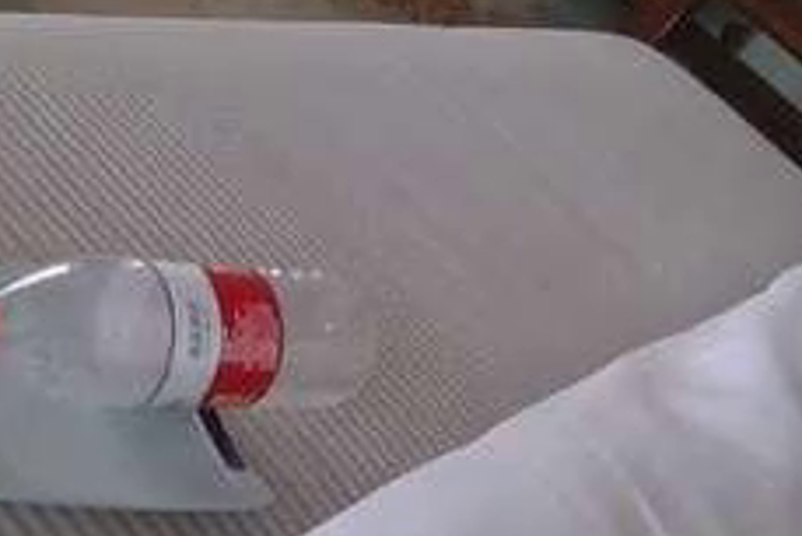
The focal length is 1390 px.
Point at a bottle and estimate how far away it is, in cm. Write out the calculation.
Location: (110, 334)
Endpoints: (141, 406), (145, 262)
Apparent span = √((145 − 141)² + (406 − 262)²) = 144 px
Actual span ≈ 6.0 cm
Depth = focal length × actual span / apparent span = 1390 × 6.0 / 144 = 57.9 cm
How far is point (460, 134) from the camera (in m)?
1.08
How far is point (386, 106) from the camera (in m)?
1.04
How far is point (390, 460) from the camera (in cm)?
69.1
